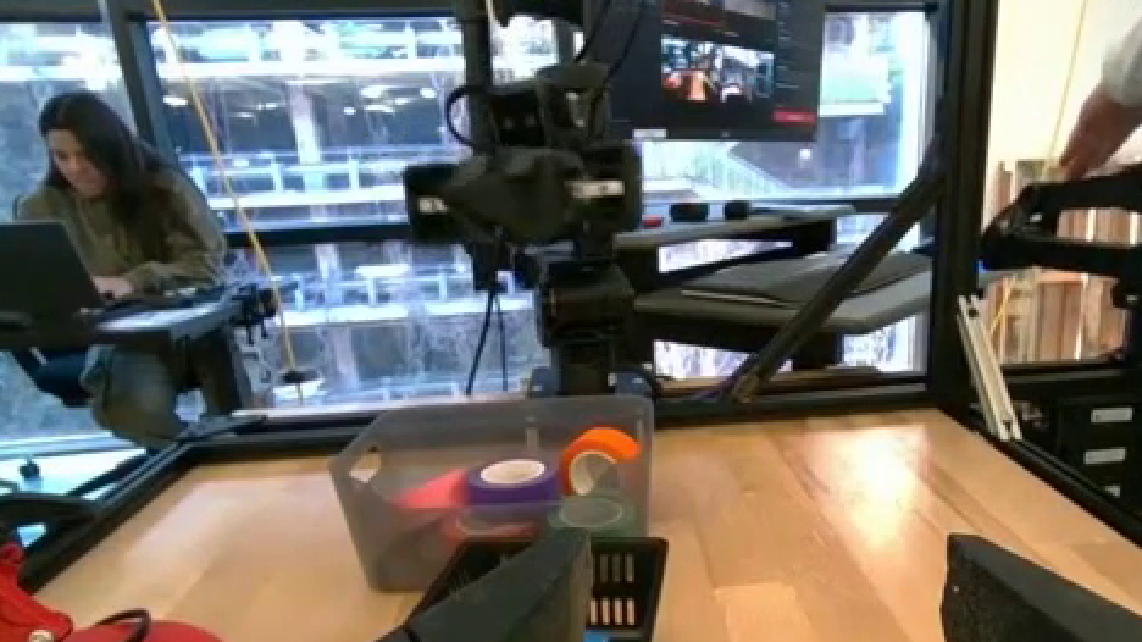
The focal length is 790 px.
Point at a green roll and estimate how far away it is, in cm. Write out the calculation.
Pixel: (601, 513)
Opposite edges: (550, 516), (638, 516)
Size in pixels = 638 − 550 = 88 px
Physical size ≈ 5.6 cm
Depth = focal length × physical size / size in pixels = 790 × 5.6 / 88 = 50.3 cm
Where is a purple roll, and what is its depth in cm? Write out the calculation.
Pixel: (511, 482)
Opposite edges: (467, 482), (557, 482)
Size in pixels = 557 − 467 = 90 px
Physical size ≈ 5.8 cm
Depth = focal length × physical size / size in pixels = 790 × 5.8 / 90 = 50.9 cm
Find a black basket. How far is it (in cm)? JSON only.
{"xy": [628, 557], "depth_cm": 42.8}
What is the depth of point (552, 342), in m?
0.73
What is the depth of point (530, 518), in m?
0.50
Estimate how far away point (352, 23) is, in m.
3.15
